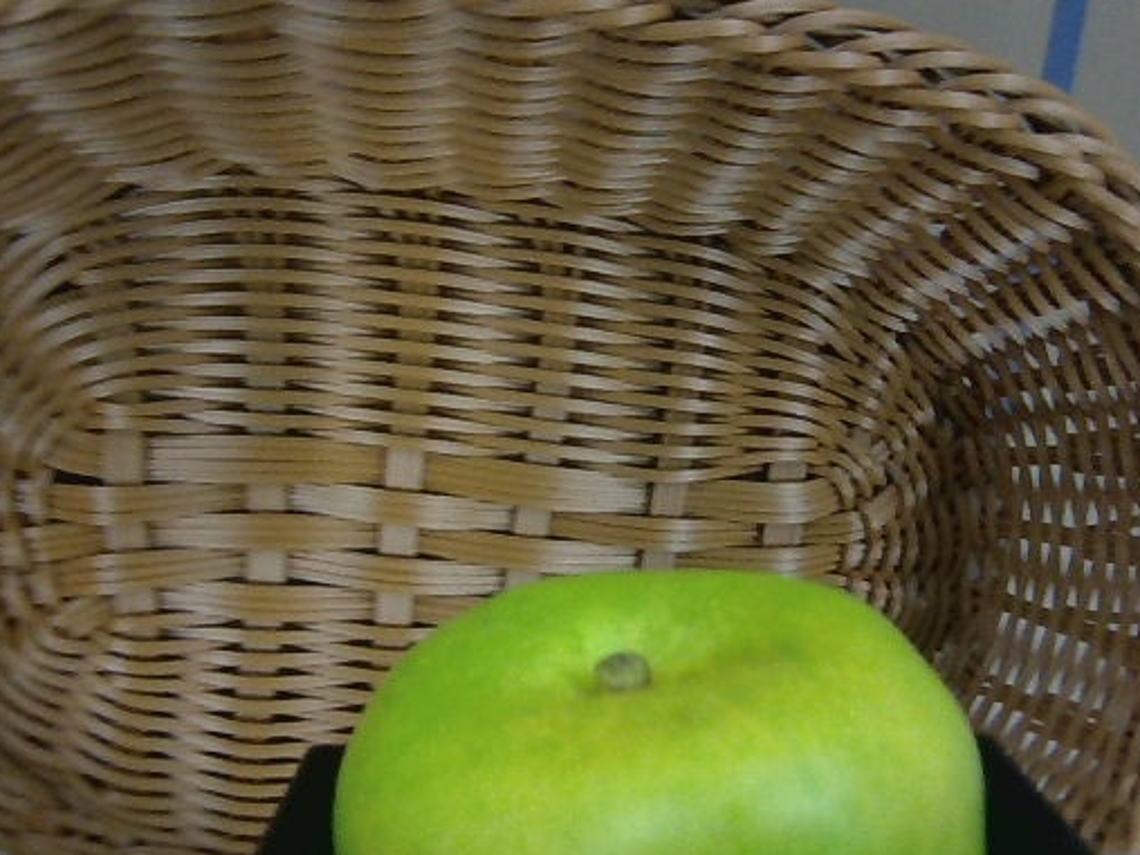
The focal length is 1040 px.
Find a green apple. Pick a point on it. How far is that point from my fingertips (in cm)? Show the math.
Where the fingertips would meet: pixel (644, 773), depth ~ 16.0 cm
Green apple: pixel (611, 755), depth ~ 13.1 cm
Ahead = object depth - fingertip depth = 13.1 - 16.0 = -2.9 cm
Right of the fingertips ~ -0.6 cm
Down from the fingertips ~ -1.3 cm
Total distance = sqrt(ahead**2 + right**2 + down**2) = sqrt((-2.9)**2 + (-0.6)**2 + (-1.3)**2) = 3.2 cm
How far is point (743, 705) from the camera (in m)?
0.137
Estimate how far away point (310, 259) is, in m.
0.241
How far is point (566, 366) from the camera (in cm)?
25.8
